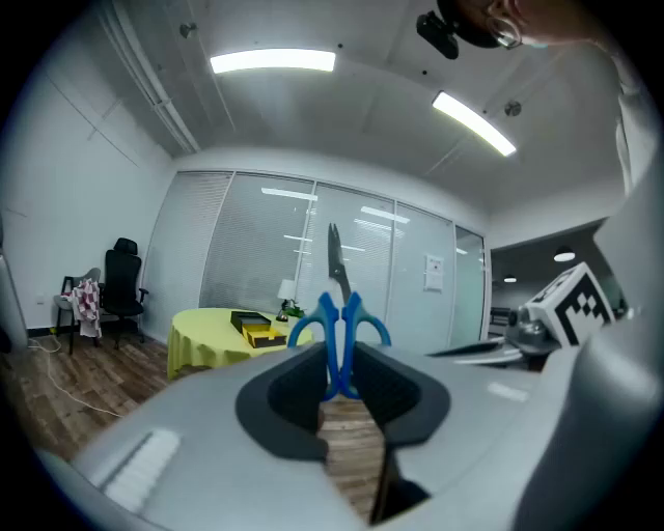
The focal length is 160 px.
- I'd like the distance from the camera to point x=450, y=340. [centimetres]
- around 190.7 cm
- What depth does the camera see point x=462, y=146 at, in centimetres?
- around 198.8 cm
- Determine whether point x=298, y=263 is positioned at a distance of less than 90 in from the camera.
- yes
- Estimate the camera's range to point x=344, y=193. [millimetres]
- around 1902 mm
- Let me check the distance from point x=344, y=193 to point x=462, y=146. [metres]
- around 2.563 m
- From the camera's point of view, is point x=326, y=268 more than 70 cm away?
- yes
